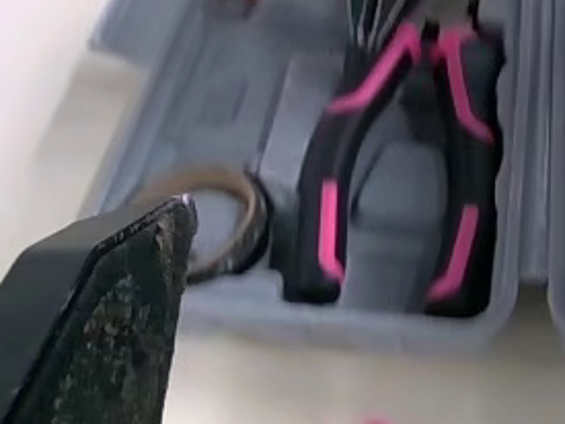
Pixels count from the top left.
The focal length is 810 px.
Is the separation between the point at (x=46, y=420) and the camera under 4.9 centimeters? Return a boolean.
false
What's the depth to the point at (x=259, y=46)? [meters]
0.263
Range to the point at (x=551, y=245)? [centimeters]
20.3
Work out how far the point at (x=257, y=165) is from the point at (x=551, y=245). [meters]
0.085
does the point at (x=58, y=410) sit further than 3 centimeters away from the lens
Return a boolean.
true
